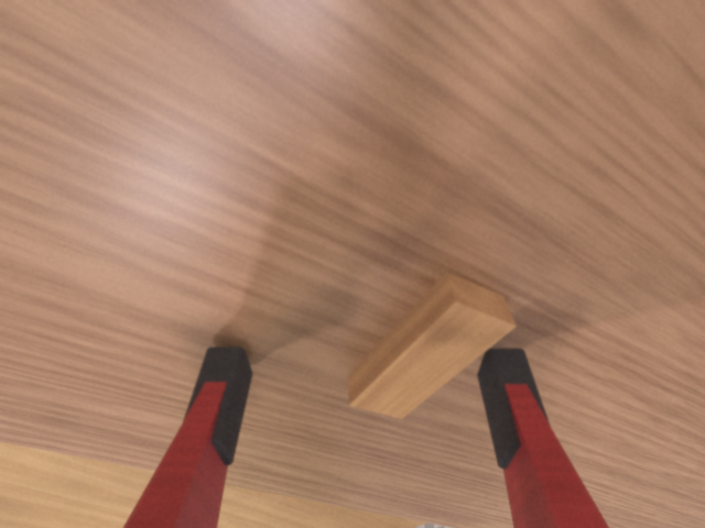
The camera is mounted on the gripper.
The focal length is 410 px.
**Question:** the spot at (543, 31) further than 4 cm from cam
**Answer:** Yes

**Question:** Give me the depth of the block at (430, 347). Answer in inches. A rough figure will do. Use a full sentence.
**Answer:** Looking through the camera, the block at (430, 347) is about 4 in away.

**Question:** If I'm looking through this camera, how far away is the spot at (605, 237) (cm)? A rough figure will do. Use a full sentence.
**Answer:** From the viewpoint of this photo, the spot at (605, 237) is 10 cm away.

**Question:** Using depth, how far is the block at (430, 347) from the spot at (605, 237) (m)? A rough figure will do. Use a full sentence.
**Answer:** The segment joining the block at (430, 347) and the spot at (605, 237) has a length of 0.05 m.

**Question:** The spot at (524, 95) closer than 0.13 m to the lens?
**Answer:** Yes

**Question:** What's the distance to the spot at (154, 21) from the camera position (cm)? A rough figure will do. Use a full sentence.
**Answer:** From the lens, the spot at (154, 21) is about 7 cm away.

